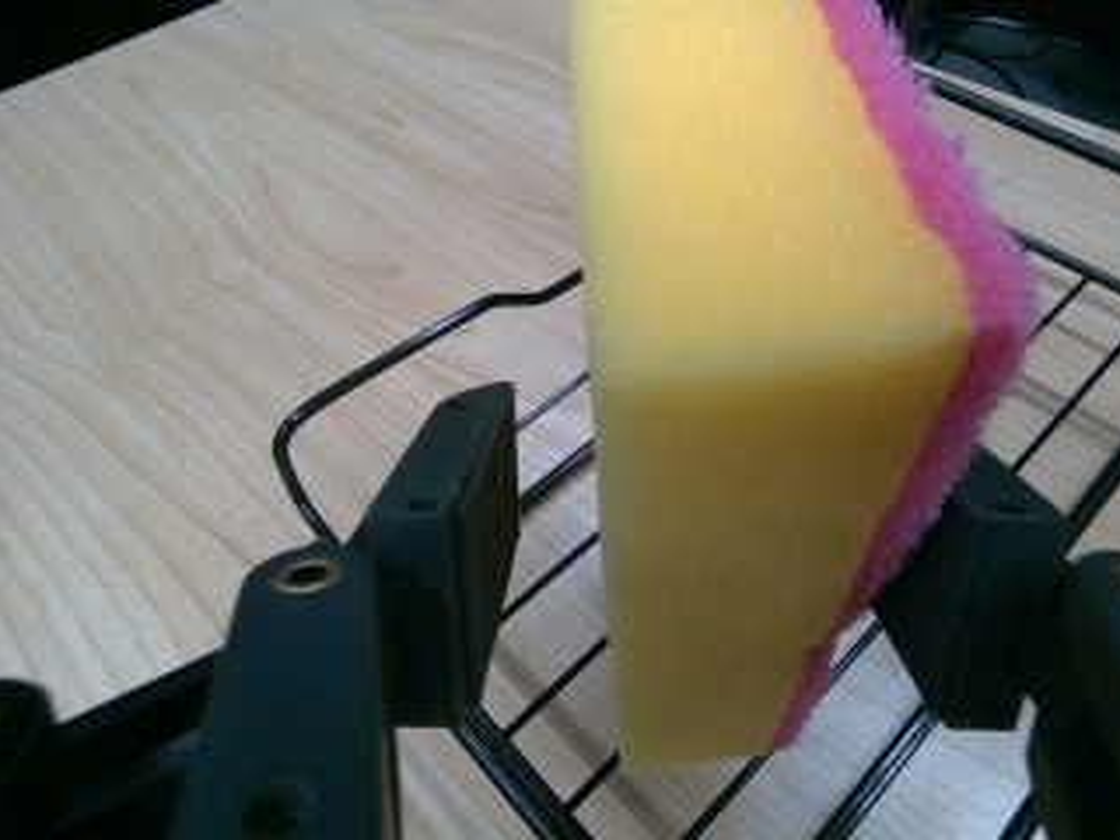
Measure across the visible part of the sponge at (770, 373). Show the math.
Real size ≈ 2.7 cm
Endpoints: (595, 385), (1017, 358)
Apparent size = sqrt((1017 - 595)^2 + (385 - 358)^2) = 423 px
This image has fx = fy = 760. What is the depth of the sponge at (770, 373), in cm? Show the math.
Distance = focal length * real size / apparent size = 760 * 2.7 / 423 = 4.9 cm
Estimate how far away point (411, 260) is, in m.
0.27
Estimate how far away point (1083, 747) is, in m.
0.07
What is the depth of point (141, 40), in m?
0.39
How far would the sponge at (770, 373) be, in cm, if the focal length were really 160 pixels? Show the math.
Distance = focal length * real size / apparent size = 160 * 2.7 / 423 = 1.0 cm
